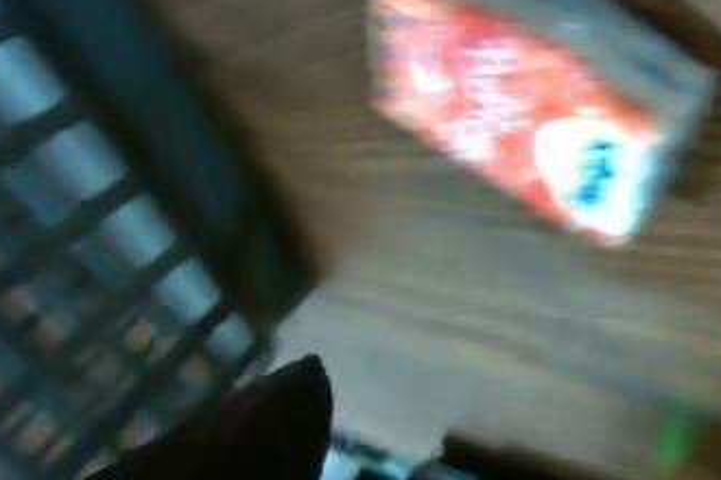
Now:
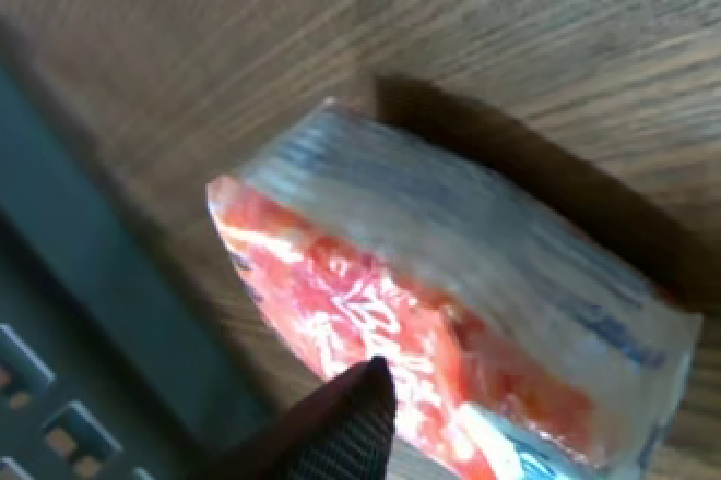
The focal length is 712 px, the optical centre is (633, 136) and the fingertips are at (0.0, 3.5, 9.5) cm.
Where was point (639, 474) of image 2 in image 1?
[669, 169]
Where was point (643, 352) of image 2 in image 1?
[679, 86]
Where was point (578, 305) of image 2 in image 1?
[640, 55]
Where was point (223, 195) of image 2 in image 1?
out of view
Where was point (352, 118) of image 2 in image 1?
out of view
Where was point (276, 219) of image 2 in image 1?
out of view
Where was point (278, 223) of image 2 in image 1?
out of view
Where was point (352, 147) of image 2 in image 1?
out of view
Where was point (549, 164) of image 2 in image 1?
out of view
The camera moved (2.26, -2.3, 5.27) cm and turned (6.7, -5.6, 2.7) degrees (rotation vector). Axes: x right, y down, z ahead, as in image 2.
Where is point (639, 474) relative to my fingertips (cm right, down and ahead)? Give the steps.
Match in image 1: (669, 169)
Lens distortion: small
Corrected for the turn = (669, 169) rotated by (-6.7, 5.6, -2.7) degrees = (744, 251)
Shift in y = 251 − 474 = -223 px
Pixels from centre = 251 − 136 = 115 px
Depth = (focal length × move down − pixels from centre × move ahead) ÷ shift = (712 × (-2.3) − 115 × 5.27) ÷ (-223) = (-1637.6 − 606.05) ÷ (-223) = -2243.65 ÷ (-223) = 10.1 cm
Right of the camera = (x − centre x) × depth ÷ focal length = (639 − 633) × 10.1 ÷ 712 = 0.1 cm
Down from the camera = (y − centre y) × depth ÷ focal length = (474 − 136) × 10.1 ÷ 712 = 4.8 cm
From the fingertips = (right, down, depth) − fingertips = (0.1, 4.8, 10.1) − (0.0, 3.5, 9.5) = (0.1, 1.3, 0.6) cm
Would closing now pinch that exact spot? maybe
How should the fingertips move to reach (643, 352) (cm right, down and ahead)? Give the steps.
Match in image 1: (679, 86)
Lens distortion: small
Corrected for the turn = (679, 86) rotated by (-6.7, 5.6, -2.7) degrees = (749, 166)
Shift in y = 166 − 352 = -186 px
Pixels from centre = 166 − 136 = 30 px
Depth = (focal length × move down − pixels from centre × move ahead) ÷ shift = (712 × (-2.3) − 30 × 5.27) ÷ (-186) = (-1637.6 − 158.1) ÷ (-186) = -1795.7 ÷ (-186) = 9.7 cm
Right of the camera = (x − centre x) × depth ÷ focal length = (643 − 633) × 9.7 ÷ 712 = 0.1 cm
Down from the camera = (y − centre y) × depth ÷ focal length = (352 − 136) × 9.7 ÷ 712 = 2.9 cm
From the fingertips = (right, down, depth) − fingertips = (0.1, 2.9, 9.7) − (0.0, 3.5, 9.5) = (0.1, -0.6, 0.2) cm
Would closing now pinch that exact spot? yes
